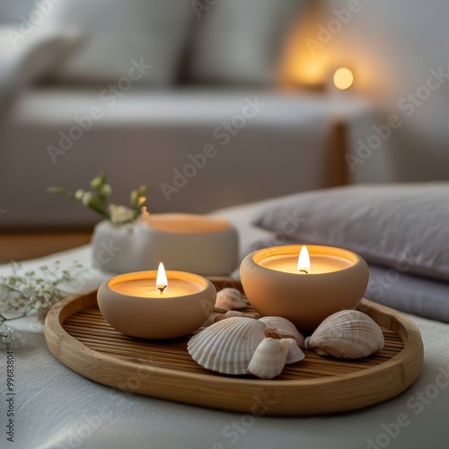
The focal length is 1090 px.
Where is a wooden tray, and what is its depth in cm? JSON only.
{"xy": [233, 391], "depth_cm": 76.7}
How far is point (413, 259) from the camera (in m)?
1.079
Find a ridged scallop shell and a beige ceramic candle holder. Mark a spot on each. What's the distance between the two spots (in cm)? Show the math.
Ridged scallop shell: pixel (347, 336), depth ~ 81.8 cm
Beige ceramic candle holder: pixel (303, 286), depth ~ 85.2 cm
Gap across the image ~ 4.6 cm
Depth gap = 85.2 - 81.8 = 3.4 cm
Total distance = sqrt(gap across the image**2 + depth gap**2) = sqrt(4.6**2 + 3.4**2) = 5.7 cm
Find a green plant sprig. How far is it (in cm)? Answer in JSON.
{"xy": [102, 200], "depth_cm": 121.9}
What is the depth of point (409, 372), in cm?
81.1
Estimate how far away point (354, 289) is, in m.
0.865
